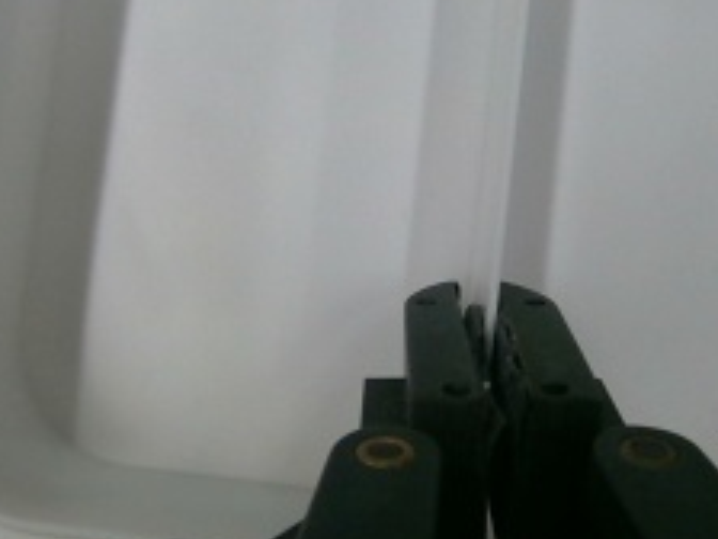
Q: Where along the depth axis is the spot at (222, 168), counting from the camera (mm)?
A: 181 millimetres
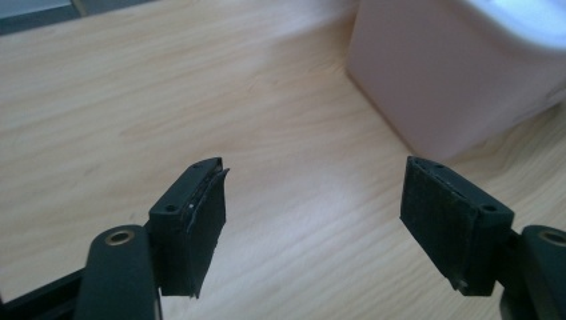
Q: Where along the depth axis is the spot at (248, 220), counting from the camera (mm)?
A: 226 millimetres
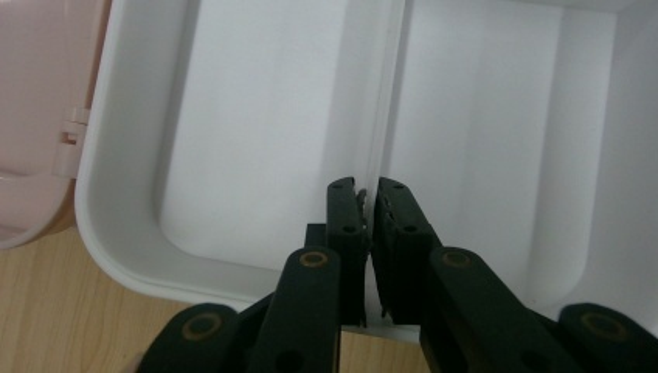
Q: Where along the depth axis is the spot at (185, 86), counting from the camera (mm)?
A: 185 millimetres
